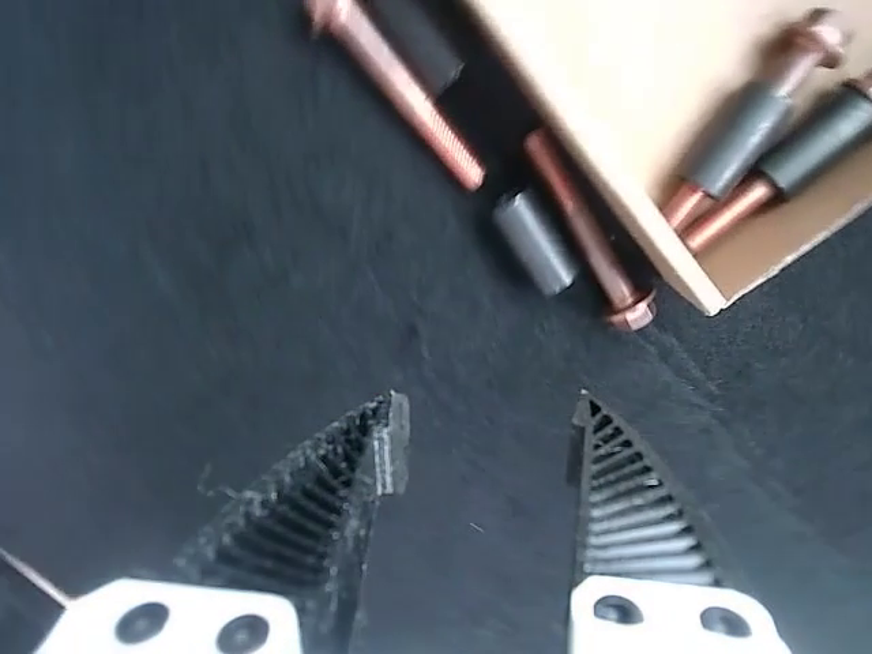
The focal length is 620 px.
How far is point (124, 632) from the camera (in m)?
0.07
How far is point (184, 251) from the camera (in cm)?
22.2
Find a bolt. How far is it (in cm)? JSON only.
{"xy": [634, 309], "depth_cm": 22.5}
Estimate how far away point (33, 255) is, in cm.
22.0
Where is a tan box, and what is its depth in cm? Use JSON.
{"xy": [628, 75], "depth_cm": 20.7}
